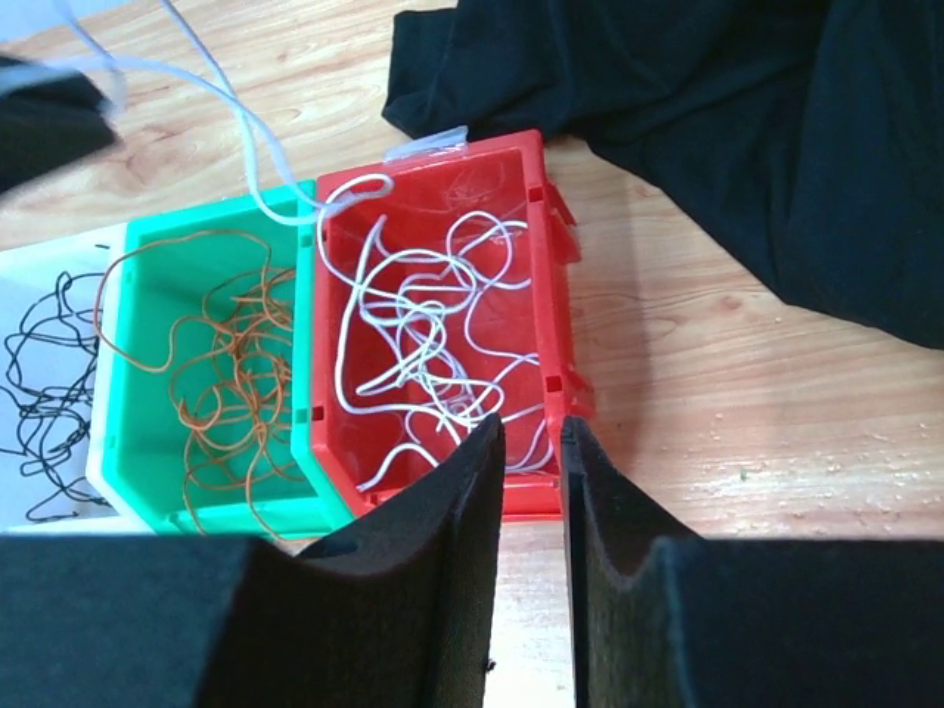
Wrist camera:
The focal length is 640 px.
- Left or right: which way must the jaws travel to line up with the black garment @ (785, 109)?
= right
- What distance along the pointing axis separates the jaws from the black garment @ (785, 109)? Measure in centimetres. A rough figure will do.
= 23
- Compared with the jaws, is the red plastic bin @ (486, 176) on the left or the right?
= left
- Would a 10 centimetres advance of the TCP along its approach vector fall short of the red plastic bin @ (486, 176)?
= Yes.
